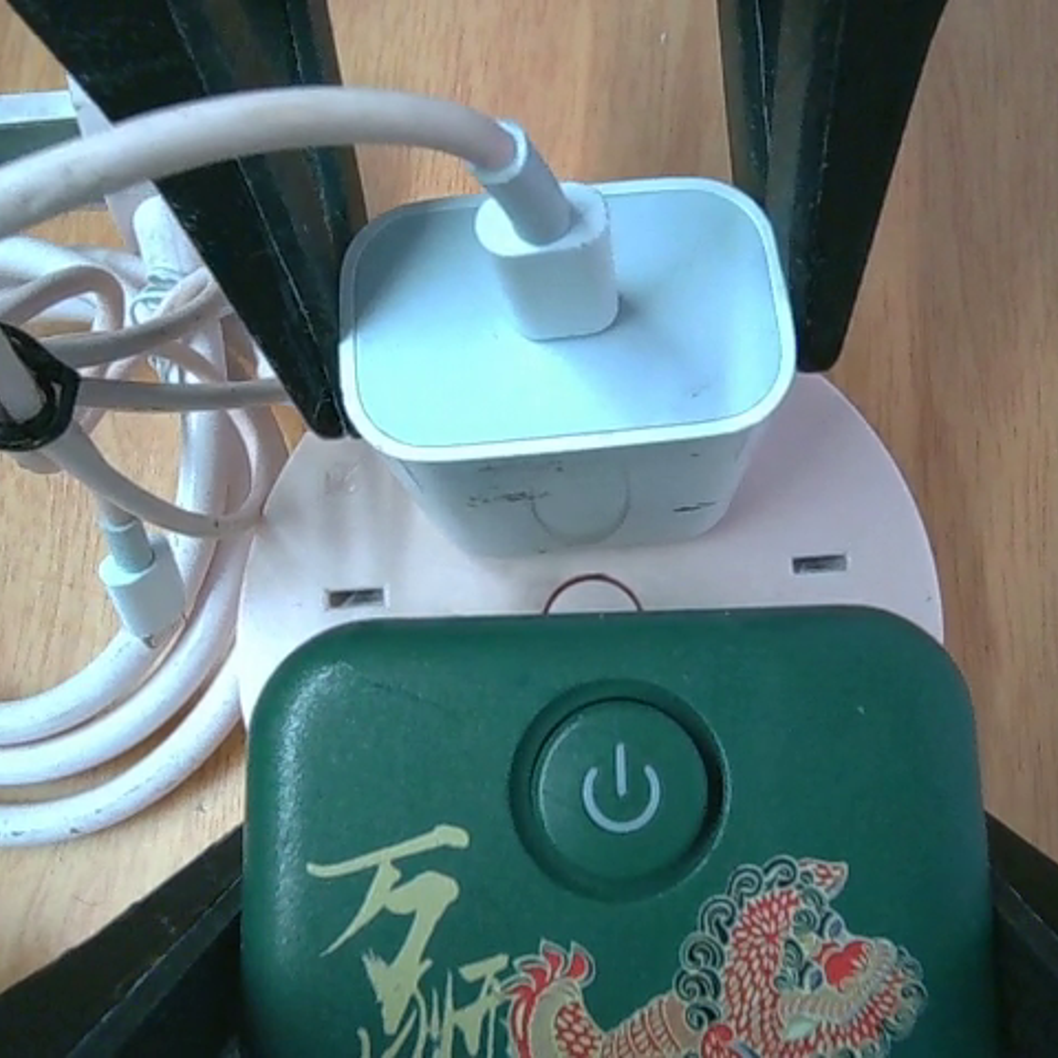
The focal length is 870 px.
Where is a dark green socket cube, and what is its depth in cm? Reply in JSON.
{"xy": [635, 836], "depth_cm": 6.0}
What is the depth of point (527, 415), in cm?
7.8
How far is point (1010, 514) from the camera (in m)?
0.16
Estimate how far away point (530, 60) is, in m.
0.19
